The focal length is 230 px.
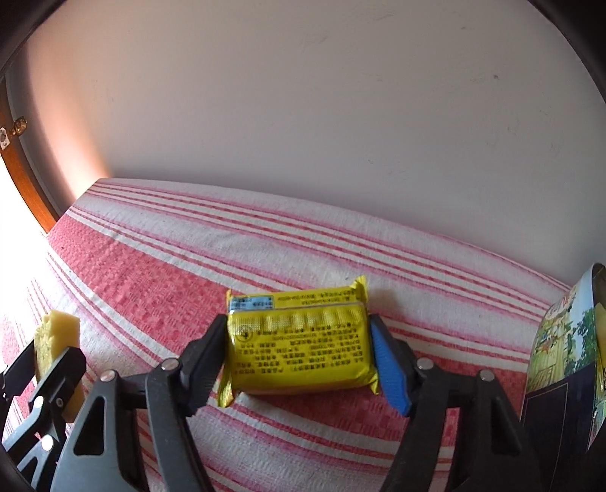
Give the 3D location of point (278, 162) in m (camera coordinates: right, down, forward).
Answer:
(-0.015, -0.080, 0.187)

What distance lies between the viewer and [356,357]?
0.280 ft

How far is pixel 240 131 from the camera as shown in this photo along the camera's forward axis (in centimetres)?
17.1

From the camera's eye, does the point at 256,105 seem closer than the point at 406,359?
No

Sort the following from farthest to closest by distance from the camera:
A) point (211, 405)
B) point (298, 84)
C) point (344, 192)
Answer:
point (344, 192), point (298, 84), point (211, 405)

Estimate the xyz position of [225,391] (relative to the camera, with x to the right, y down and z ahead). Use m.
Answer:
(-0.030, 0.057, 0.085)

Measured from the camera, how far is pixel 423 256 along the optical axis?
5.64 inches

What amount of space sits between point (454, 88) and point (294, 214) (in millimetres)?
147

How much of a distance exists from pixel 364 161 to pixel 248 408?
174 mm

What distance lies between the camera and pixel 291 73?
0.123 m

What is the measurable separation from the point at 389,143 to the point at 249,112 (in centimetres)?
10.9

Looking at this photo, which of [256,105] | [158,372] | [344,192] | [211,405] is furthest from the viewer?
[344,192]

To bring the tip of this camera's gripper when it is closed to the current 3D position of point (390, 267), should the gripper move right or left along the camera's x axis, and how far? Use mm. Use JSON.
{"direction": "right", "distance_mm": 58}

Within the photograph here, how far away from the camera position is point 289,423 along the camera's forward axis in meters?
0.085

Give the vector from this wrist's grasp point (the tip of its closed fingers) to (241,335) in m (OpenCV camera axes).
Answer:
(-0.023, -0.005, -0.039)

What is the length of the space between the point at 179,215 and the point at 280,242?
9.2cm

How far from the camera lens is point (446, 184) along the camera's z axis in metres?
0.145

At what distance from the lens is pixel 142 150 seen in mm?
217

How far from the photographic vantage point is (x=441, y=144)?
0.411ft

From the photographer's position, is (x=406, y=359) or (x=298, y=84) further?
(x=298, y=84)

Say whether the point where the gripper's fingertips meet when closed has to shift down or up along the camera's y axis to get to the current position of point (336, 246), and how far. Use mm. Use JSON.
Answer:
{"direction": "up", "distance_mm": 44}

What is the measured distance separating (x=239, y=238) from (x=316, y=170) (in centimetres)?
8.4

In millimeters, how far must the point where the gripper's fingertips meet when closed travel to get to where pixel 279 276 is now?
28

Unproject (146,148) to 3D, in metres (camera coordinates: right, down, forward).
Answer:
(-0.179, -0.129, 0.214)

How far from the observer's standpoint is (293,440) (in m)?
0.079

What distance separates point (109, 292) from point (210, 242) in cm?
8.7
